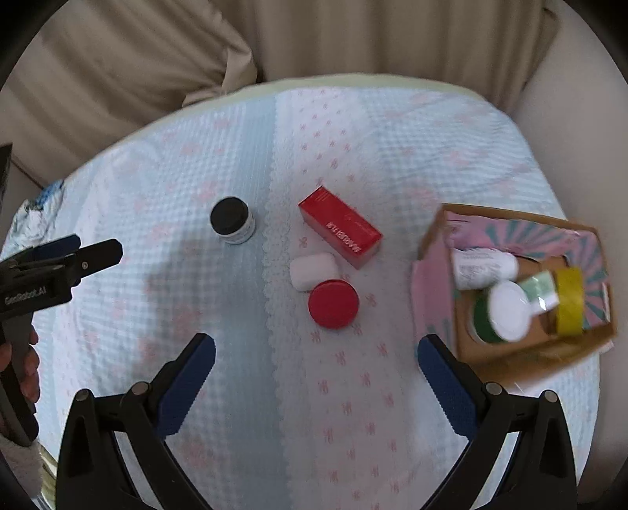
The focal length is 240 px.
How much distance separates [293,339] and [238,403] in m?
0.105

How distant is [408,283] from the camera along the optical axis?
0.276 meters

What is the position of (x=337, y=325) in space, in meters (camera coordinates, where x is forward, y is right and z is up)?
(0.237, 0.023, -0.057)

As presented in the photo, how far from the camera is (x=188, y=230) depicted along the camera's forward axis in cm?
33.5

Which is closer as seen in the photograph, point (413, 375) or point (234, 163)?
point (413, 375)

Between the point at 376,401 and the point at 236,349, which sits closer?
the point at 376,401

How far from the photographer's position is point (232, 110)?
1.414 feet

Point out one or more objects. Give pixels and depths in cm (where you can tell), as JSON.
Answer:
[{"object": "pink box", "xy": [431, 290], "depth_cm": 22.0}, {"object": "black-lidded jar", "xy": [232, 220], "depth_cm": 28.6}, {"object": "white case", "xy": [314, 270], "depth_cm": 28.5}, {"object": "yellow roll", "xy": [568, 300]}, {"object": "white lid", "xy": [508, 314], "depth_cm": 19.1}, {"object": "red box", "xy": [339, 226], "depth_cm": 26.9}]

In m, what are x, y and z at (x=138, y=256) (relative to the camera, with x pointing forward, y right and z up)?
(0.329, -0.297, 0.022)

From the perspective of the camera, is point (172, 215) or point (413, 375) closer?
point (413, 375)

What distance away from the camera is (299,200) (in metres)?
0.330

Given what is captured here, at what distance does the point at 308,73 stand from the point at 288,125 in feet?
1.021

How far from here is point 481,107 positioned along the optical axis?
37.8cm

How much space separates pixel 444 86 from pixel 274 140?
504mm

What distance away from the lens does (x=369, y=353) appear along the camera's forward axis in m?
0.255

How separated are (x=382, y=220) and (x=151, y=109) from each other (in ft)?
2.746

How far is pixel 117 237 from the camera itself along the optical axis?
0.350 metres

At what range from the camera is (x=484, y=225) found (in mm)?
206
